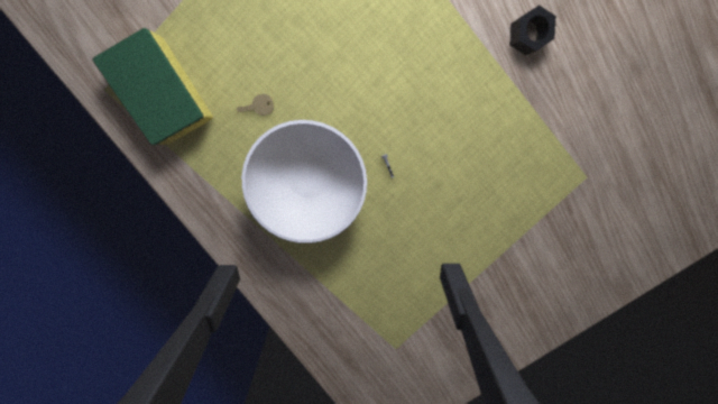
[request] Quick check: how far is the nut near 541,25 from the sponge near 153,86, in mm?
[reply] 403 millimetres
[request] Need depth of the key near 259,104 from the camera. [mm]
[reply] 347 millimetres
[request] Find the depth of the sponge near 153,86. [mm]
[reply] 308 millimetres
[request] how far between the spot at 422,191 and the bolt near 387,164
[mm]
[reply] 55 millimetres
